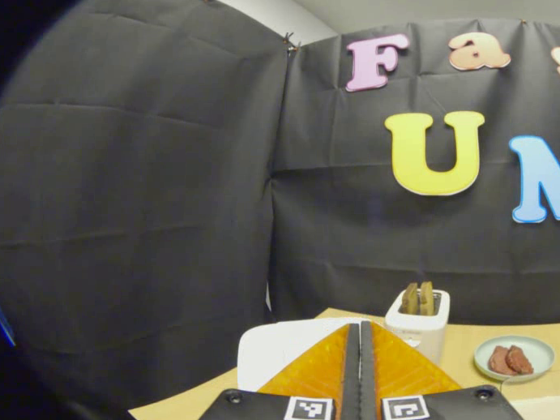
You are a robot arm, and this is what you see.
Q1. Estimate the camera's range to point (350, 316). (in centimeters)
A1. 82.9 cm.

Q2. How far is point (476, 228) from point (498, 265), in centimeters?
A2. 15.7 cm.

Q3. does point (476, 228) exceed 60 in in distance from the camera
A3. No.

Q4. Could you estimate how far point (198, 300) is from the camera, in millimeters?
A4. 901 mm.

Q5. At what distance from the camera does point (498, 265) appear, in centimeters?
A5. 54.9 cm.

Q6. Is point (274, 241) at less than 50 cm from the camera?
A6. No.

